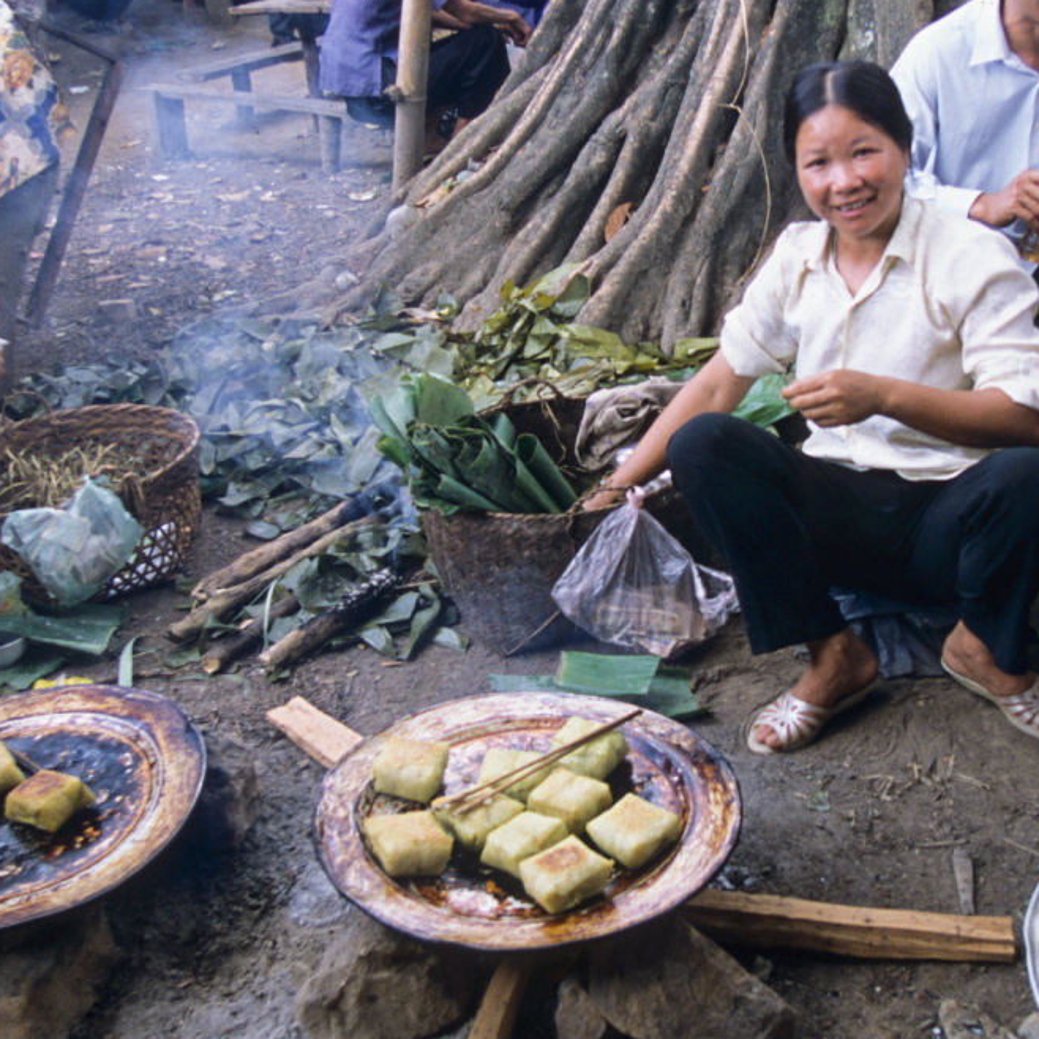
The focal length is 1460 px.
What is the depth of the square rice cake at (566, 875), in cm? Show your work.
Edge pixels: (529, 896), (603, 855)
Actual span ≈ 16.0 cm
Apparent span = √((603 − 529)² + (896 − 855)²) = 85 px
Distance = focal length × actual span ÷ apparent span = 1460 × 16.0 ÷ 85 = 274.8 cm
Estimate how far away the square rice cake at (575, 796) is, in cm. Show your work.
Edge pixels: (538, 782), (604, 811)
Actual span ≈ 14.6 cm
Apparent span = √((604 − 538)² + (811 − 782)²) = 72 px
Distance = focal length × actual span ÷ apparent span = 1460 × 14.6 ÷ 72 = 296.1 cm
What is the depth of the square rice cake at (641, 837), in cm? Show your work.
Edge pixels: (605, 855), (661, 806)
Actual span ≈ 14.8 cm
Apparent span = √((661 − 605)² + (855 − 806)²) = 74 px
Distance = focal length × actual span ÷ apparent span = 1460 × 14.8 ÷ 74 = 292.0 cm
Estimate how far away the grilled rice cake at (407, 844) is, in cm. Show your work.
Edge pixels: (365, 841), (453, 841)
Actual span ≈ 17.5 cm
Apparent span = 453 − 365 = 88 px
Distance = focal length × actual span ÷ apparent span = 1460 × 17.5 ÷ 88 = 290.3 cm
